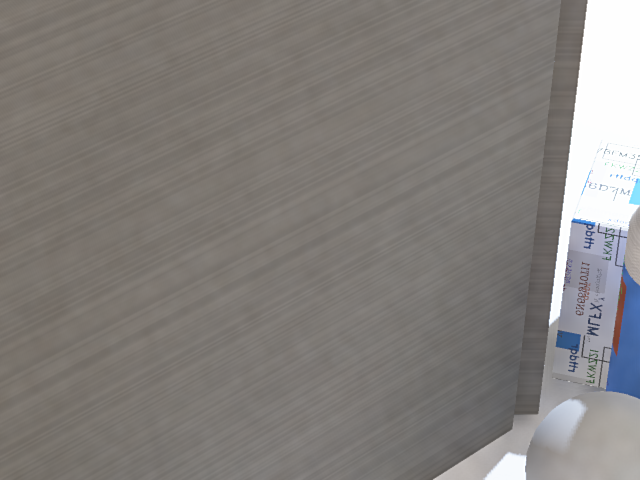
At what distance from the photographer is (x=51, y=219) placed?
70.3 cm

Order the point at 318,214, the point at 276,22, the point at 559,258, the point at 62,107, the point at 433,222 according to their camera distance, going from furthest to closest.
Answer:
the point at 559,258 → the point at 433,222 → the point at 318,214 → the point at 276,22 → the point at 62,107

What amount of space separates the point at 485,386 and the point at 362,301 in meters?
0.102

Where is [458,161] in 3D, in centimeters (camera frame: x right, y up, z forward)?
(4.7, 2.7, 84.4)

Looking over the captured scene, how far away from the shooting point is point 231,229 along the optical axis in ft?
2.515

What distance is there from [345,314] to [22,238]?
16.6cm

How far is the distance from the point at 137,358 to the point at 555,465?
180 mm

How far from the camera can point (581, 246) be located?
0.942 meters

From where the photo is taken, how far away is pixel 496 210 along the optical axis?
87.5 cm

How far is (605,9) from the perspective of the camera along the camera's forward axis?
4.070 feet

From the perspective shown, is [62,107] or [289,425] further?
[289,425]

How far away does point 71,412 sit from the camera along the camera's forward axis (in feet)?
2.451

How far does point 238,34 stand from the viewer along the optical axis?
2.392ft

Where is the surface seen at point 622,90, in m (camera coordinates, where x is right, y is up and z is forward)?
(0.143, 0.071, 1.173)

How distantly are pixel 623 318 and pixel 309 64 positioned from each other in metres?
0.197

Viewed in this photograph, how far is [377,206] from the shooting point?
819mm

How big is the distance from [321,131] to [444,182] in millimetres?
78

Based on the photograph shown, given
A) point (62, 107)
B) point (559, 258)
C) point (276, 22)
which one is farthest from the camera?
point (559, 258)

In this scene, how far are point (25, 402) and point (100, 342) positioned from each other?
30 mm

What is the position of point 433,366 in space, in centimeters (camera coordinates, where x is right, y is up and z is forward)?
(4.1, -4.5, 88.8)

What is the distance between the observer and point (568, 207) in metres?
1.084

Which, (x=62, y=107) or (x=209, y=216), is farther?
(x=209, y=216)
